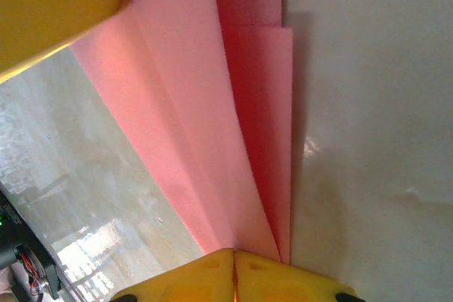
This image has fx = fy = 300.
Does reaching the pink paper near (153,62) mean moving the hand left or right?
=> Left.
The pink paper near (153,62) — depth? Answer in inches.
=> 3.3 inches.
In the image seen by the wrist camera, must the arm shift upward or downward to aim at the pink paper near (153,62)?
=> Up.
